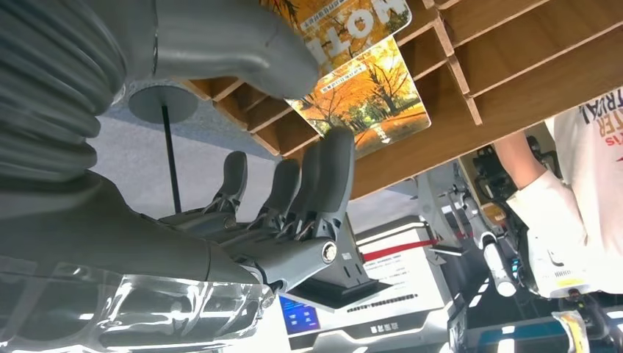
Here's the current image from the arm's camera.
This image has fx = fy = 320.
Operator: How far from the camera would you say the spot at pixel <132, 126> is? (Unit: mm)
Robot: 1443 mm
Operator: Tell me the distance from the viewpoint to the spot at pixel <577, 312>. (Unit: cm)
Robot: 158.4 cm
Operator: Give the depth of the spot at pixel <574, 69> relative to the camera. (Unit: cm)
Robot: 16.3 cm
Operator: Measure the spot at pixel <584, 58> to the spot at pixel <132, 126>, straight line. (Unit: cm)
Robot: 161.2 cm
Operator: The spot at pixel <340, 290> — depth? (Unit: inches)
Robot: 46.7 in
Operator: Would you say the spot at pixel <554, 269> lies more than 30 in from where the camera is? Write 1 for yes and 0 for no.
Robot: 1
